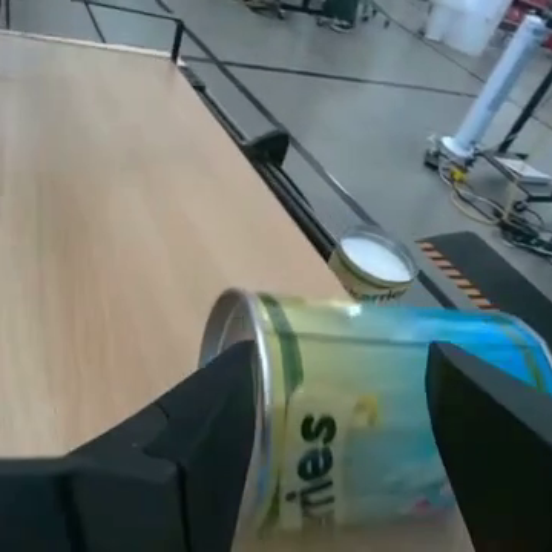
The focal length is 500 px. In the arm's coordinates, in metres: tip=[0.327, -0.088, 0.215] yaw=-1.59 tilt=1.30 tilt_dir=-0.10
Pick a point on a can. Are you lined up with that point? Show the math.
Can: pixel (391, 407)
Spot straight below the gripper: (335, 390)
Error right in the picture ≈ 0.015 m
Error up in the picture ≈ 0.001 m
Picture right, in the arm's axes = (cos(yaw), sin(yaw)) = (cos(-1.59), sin(-1.59)) = (-0.019, -1.000)
Picture up, in the arm's axes = (-sin(yaw), cos(yaw)) = (1.000, -0.019)
Move = error right × picture right + error up × picture up = 0.015 × (-0.019, -1.000) + 0.001 × (1.000, -0.019) = (0.001, -0.015) m
New position = tip + move = (0.327, -0.088) + (0.001, -0.015) = (0.328, -0.103) m
Length of the move = √(0.001² + (-0.015)²) = 0.015 m
Lined up (within 0.02 m)? 0.015 < 0.02, so yes
